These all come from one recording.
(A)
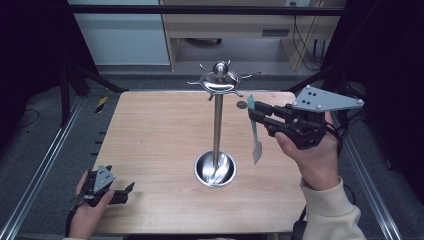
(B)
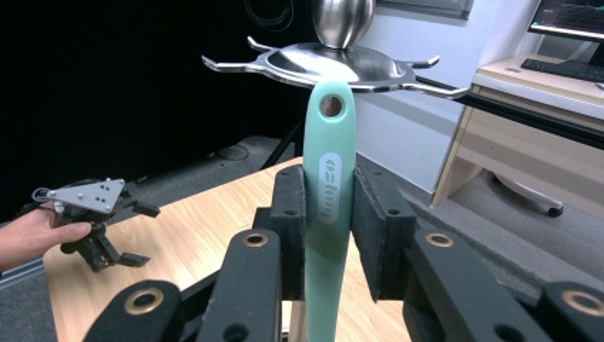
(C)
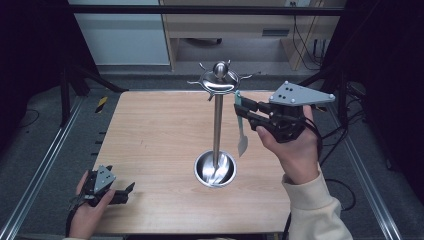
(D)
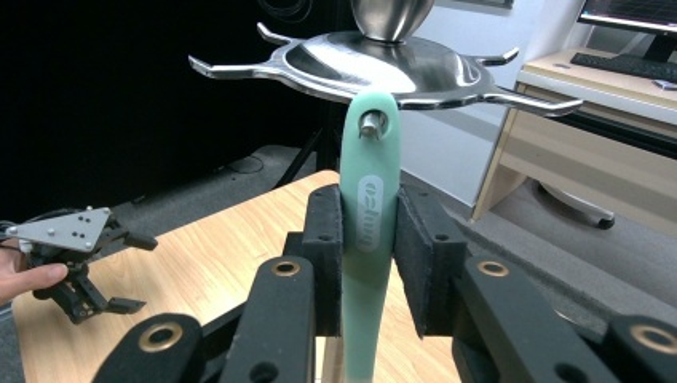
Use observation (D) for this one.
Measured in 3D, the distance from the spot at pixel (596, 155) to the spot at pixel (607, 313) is 23.1 in.
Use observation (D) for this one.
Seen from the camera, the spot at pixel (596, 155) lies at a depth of 48.2 in.
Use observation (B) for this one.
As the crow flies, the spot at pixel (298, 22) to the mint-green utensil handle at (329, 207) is 71.3 in.
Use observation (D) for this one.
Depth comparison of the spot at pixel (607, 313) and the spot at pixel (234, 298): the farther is the spot at pixel (607, 313).
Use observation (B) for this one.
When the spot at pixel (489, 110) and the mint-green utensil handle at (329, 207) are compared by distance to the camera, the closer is the mint-green utensil handle at (329, 207).
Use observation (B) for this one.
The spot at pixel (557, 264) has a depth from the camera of 54.2 in.
